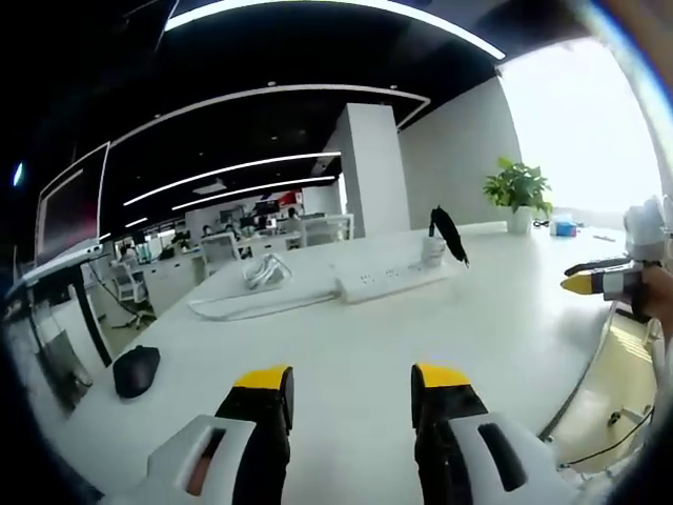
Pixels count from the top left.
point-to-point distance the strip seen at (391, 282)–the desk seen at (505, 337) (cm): 20.2
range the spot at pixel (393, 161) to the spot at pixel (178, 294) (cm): 337.3
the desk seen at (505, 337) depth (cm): 18.3
